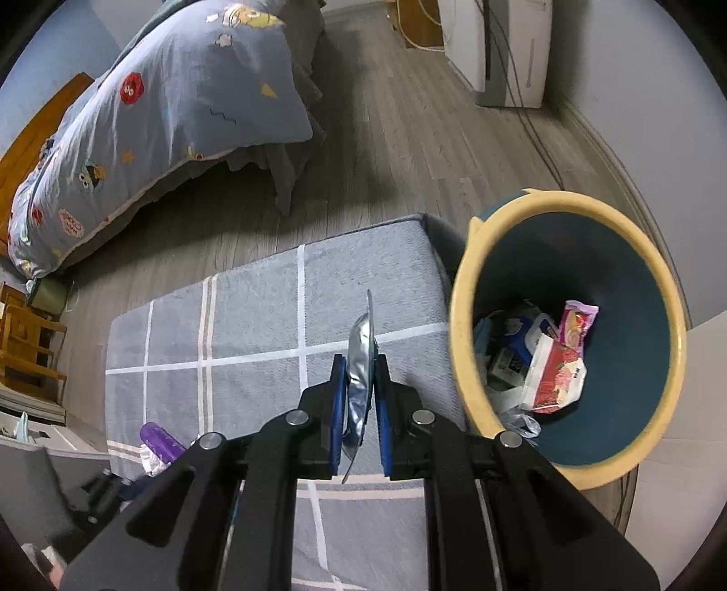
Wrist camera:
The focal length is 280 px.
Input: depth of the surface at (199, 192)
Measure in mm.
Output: 770 millimeters
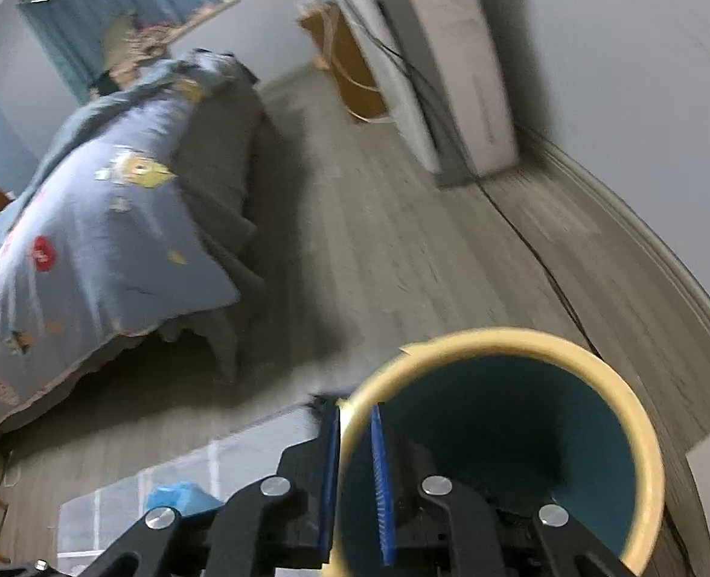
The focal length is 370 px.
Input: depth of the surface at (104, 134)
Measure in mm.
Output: 597 millimeters
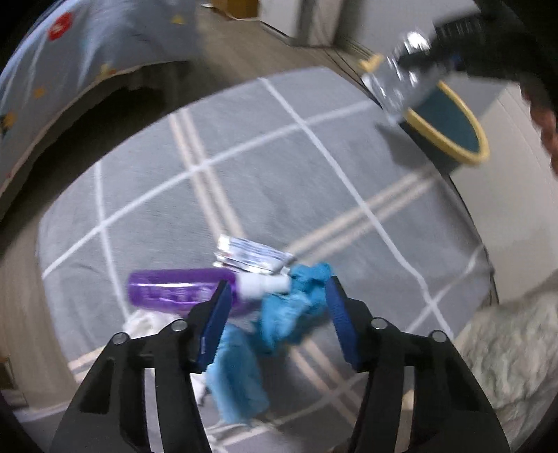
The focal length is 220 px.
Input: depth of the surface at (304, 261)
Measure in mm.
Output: 176 millimeters
